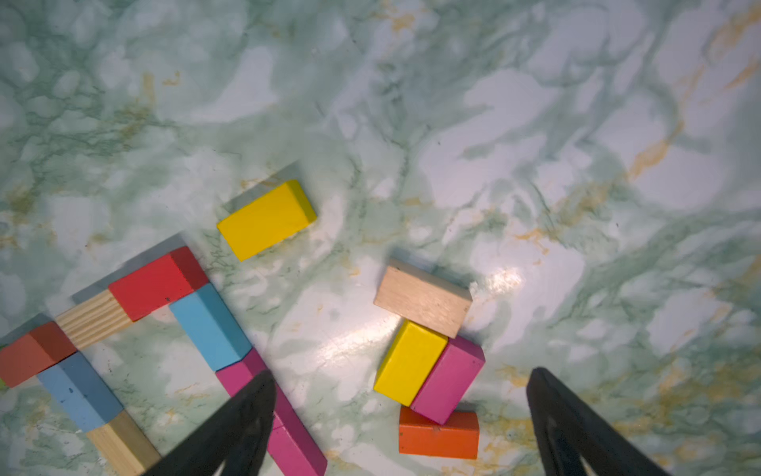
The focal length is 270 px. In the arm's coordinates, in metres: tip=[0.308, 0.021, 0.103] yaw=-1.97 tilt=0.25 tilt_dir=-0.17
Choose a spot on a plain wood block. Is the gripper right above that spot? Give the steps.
Plain wood block: at (416, 294)
Going straight down, the gripper lands at: (403, 287)
Gap right in the picture ~ 0.009 m
Gap up in the picture ~ -0.005 m
Picture right, in the arm's axes = (cos(yaw), sin(yaw)) = (cos(-1.97), sin(-1.97)) = (-0.389, -0.921)
Picture up, in the arm's axes = (-sin(yaw), cos(yaw)) = (0.921, -0.389)
Move = gap right * picture right + gap up * picture up = 0.009 * (-0.389, -0.921) + (-0.005) * (0.921, -0.389) = (-0.008, -0.006) m
Target = tip + move = (0.308, 0.021) + (-0.008, -0.006) = (0.300, 0.015) m
Distance to move = sqrt((-0.008)**2 + (-0.006)**2) = 0.010 m
Lined up (within 0.02 m)? 0.010 < 0.02, so yes
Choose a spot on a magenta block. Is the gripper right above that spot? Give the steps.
Magenta block: at (461, 362)
Going straight down, the gripper lands at: (403, 287)
Gap right in the picture ~ 0.041 m
Gap up in the picture ~ -0.051 m
Picture right, in the arm's axes = (cos(yaw), sin(yaw)) = (cos(-1.97), sin(-1.97)) = (-0.389, -0.921)
Picture up, in the arm's axes = (-sin(yaw), cos(yaw)) = (0.921, -0.389)
Move = gap right * picture right + gap up * picture up = 0.041 * (-0.389, -0.921) + (-0.051) * (0.921, -0.389) = (-0.063, -0.018) m
Target = tip + move = (0.308, 0.021) + (-0.063, -0.018) = (0.245, 0.003) m
Distance to move = sqrt((-0.063)**2 + (-0.018)**2) = 0.066 m
Lined up (within 0.02 m)? 0.066 >= 0.02, so no
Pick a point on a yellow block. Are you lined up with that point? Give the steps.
Yellow block: at (281, 214)
Going straight down, the gripper lands at: (403, 287)
Gap right in the picture ~ -0.077 m
Gap up in the picture ~ 0.044 m
Picture right, in the arm's axes = (cos(yaw), sin(yaw)) = (cos(-1.97), sin(-1.97)) = (-0.389, -0.921)
Picture up, in the arm's axes = (-sin(yaw), cos(yaw)) = (0.921, -0.389)
Move = gap right * picture right + gap up * picture up = -0.077 * (-0.389, -0.921) + 0.044 * (0.921, -0.389) = (0.070, 0.054) m
Target = tip + move = (0.308, 0.021) + (0.070, 0.054) = (0.378, 0.075) m
Distance to move = sqrt(0.070**2 + 0.054**2) = 0.088 m
Lined up (within 0.02 m)? 0.088 >= 0.02, so no
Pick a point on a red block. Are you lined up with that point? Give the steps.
Red block: at (173, 276)
Going straight down, the gripper lands at: (403, 287)
Gap right in the picture ~ -0.161 m
Gap up in the picture ~ 0.001 m
Picture right, in the arm's axes = (cos(yaw), sin(yaw)) = (cos(-1.97), sin(-1.97)) = (-0.389, -0.921)
Picture up, in the arm's axes = (-sin(yaw), cos(yaw)) = (0.921, -0.389)
Move = gap right * picture right + gap up * picture up = -0.161 * (-0.389, -0.921) + 0.001 * (0.921, -0.389) = (0.064, 0.148) m
Target = tip + move = (0.308, 0.021) + (0.064, 0.148) = (0.372, 0.169) m
Distance to move = sqrt(0.064**2 + 0.148**2) = 0.161 m
Lined up (within 0.02 m)? 0.161 >= 0.02, so no
